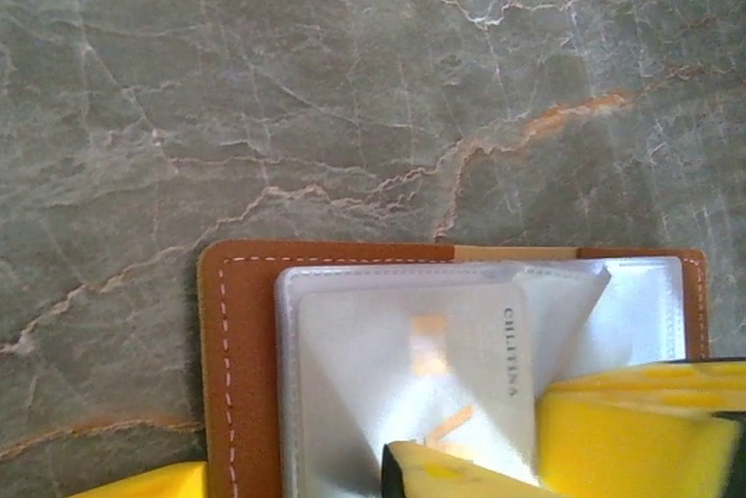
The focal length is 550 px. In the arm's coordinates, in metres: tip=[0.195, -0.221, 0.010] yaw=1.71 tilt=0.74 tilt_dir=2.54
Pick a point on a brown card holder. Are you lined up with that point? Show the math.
Brown card holder: pixel (239, 424)
Going straight down, the gripper lands at: (301, 473)
Gap right in the image ≈ -0.010 m
Gap up in the image ≈ 0.009 m
Image right, in the arm's axes = (cos(yaw), sin(yaw)) = (cos(1.71), sin(1.71)) = (-0.139, 0.990)
Image up, in the arm's axes = (-sin(yaw), cos(yaw)) = (-0.990, -0.139)
Move = gap right · image right + gap up · image up = -0.010 · (-0.139, 0.990) + 0.009 · (-0.990, -0.139) = (-0.008, -0.011) m
Target = tip + move = (0.195, -0.221) + (-0.008, -0.011) = (0.187, -0.232) m
Distance to move = √((-0.008)² + (-0.011)²) = 0.014 m
Lined up (within 0.02 m)? 0.014 < 0.02, so yes
